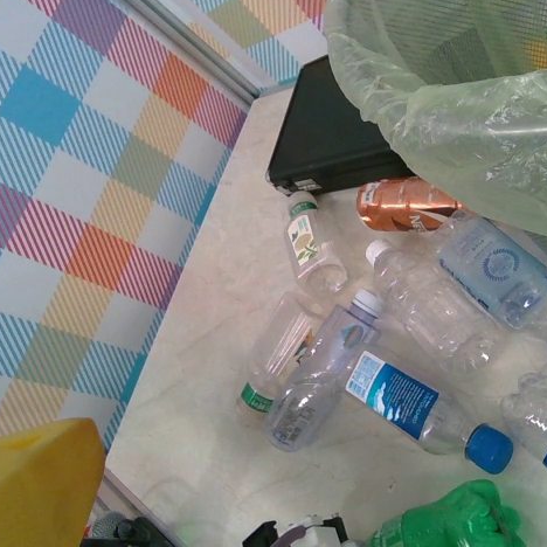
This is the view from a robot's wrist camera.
Would someone who claims the lined bin at 537,116 lies right of the image centre be mistaken?
=> No
Scanning this image left to right, as in English, would you reach the lined bin at 537,116 before or after the centre?
=> After
